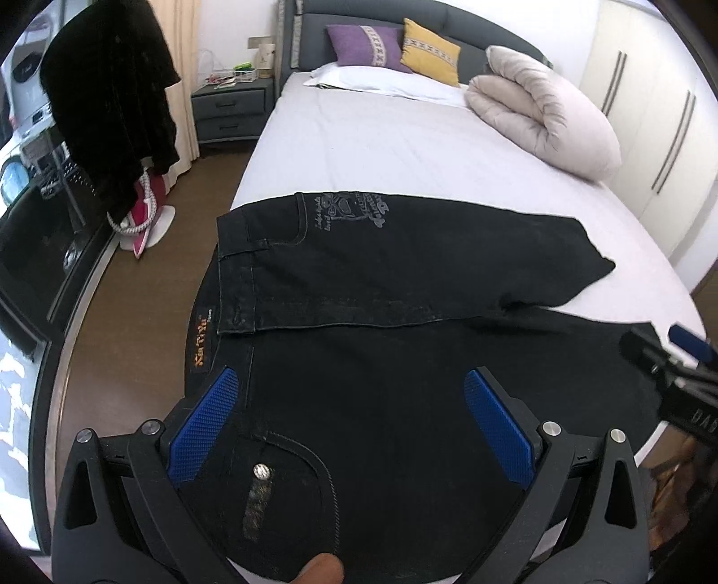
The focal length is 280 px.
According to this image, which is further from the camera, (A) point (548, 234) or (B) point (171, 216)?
(B) point (171, 216)

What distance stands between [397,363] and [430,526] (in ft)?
0.620

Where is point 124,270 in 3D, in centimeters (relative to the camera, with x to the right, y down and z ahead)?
(-113.5, -11.2, 105.6)

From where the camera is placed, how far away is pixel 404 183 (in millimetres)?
565

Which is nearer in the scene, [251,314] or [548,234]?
[251,314]

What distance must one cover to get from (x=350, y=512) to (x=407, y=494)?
0.191ft

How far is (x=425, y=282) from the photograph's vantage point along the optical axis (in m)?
0.378

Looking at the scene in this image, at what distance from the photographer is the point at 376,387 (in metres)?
0.291

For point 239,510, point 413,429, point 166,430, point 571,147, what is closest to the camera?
point 166,430

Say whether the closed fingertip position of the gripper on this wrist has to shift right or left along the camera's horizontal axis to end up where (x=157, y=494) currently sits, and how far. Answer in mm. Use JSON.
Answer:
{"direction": "left", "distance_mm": 46}

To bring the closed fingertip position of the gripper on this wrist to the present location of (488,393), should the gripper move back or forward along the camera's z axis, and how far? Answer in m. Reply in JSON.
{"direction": "back", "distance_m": 0.037}

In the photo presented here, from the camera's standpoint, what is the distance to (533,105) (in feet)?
2.680

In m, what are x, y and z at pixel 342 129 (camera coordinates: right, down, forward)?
(-0.034, -0.478, 0.730)

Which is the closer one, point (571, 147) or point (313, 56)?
point (571, 147)

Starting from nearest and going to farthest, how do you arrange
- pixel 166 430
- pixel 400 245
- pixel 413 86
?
pixel 166 430 < pixel 400 245 < pixel 413 86

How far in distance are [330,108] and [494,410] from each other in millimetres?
1078

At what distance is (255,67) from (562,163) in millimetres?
1891

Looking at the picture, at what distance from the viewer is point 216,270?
1.185 ft

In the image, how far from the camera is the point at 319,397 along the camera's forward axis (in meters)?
0.276

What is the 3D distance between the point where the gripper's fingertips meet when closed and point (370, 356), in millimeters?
186

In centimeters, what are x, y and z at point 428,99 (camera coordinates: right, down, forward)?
(40.0, -103.0, 121.0)

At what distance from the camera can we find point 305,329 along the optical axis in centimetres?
32.2

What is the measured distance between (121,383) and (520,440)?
1.203 m

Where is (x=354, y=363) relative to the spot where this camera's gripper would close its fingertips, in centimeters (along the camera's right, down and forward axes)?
(0.1, 4.3, 17.4)

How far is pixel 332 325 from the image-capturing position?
32.9 centimetres

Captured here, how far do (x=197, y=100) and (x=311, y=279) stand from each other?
1699 millimetres

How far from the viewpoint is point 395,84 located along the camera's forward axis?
1171 mm
